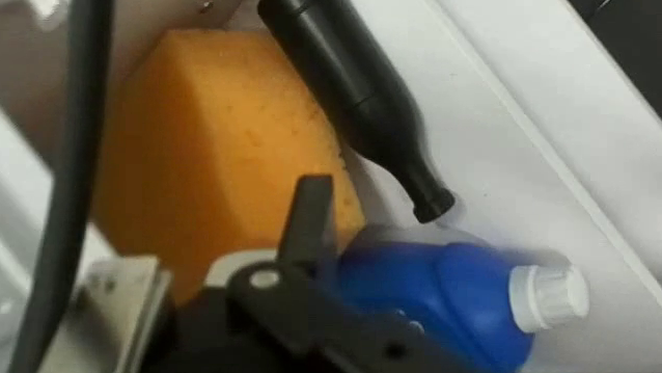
What's the depth to the shelf @ x=461, y=112? Round it.
The shelf @ x=461, y=112 sits about 30 centimetres away.
What's the z-distance of pixel x=168, y=45 from the camera? Round it.
The camera is 29 centimetres from pixel x=168, y=45.
what is the distance from camera to pixel x=632, y=297 minus the distance to pixel x=339, y=345
Round it.
Close to 21 centimetres.
How far off is pixel x=430, y=131 from whoever took this picture? Round it.
About 31 centimetres from the camera.
How far is pixel x=554, y=349 from where the picture was taken? Round it.
Estimated at 33 centimetres.
Is distance camera to pixel x=508, y=341 smaller than 60 centimetres? (yes/no)
yes
